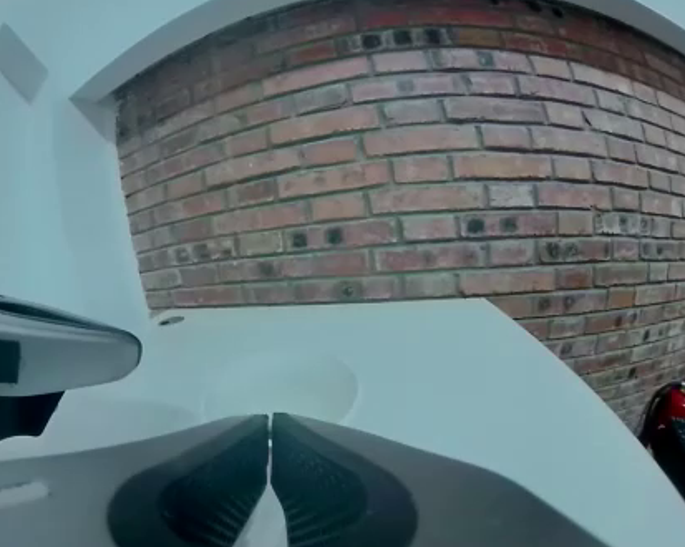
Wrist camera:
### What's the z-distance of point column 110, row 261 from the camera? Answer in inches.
approx. 19.6 in

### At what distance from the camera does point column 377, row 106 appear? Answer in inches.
approx. 18.9 in

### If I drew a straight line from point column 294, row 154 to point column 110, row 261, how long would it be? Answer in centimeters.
approx. 56.7 cm

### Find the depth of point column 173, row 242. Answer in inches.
approx. 22.1 in

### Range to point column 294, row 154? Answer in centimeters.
approx. 50.9 cm

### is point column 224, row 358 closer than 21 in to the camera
yes

